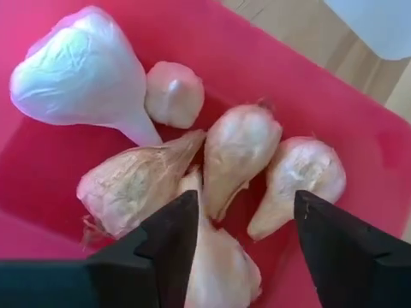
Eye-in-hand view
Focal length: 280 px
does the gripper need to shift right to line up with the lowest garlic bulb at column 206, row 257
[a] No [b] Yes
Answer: [a]
